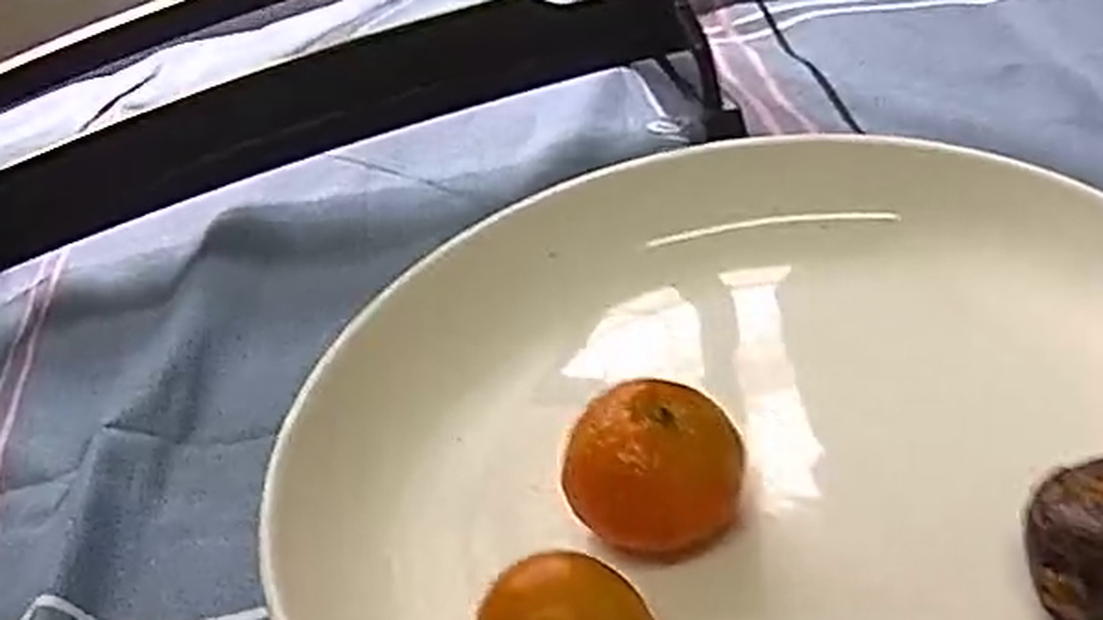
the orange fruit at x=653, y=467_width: 4.2 centimetres.
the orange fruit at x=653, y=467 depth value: 25.7 centimetres.
